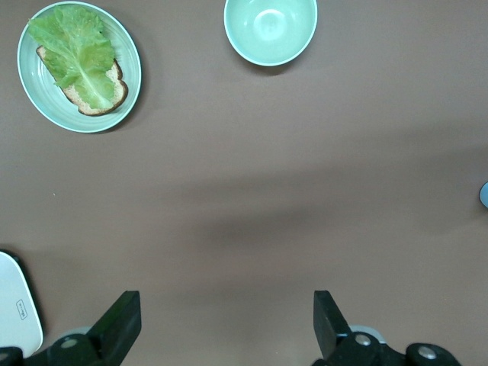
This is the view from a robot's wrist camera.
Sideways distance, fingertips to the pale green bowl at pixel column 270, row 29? 48 mm right.
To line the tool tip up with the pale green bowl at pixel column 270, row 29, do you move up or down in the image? Up.
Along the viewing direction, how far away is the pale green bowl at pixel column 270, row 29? ~466 mm.
